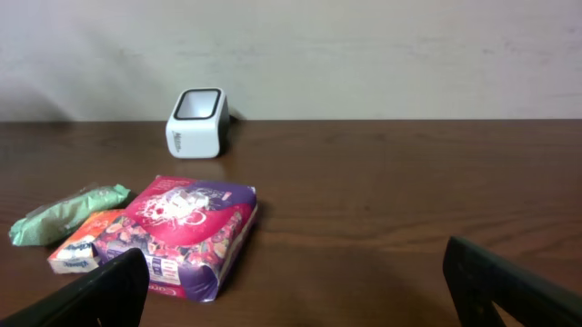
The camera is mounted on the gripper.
Along the gripper's forward direction, how far do the fingertips have left to the teal packet located at [57, 218] in centimetres? No need to be exact.
=> 20
do i go right to grab the teal packet located at [57, 218]? Return a boolean.
=> false
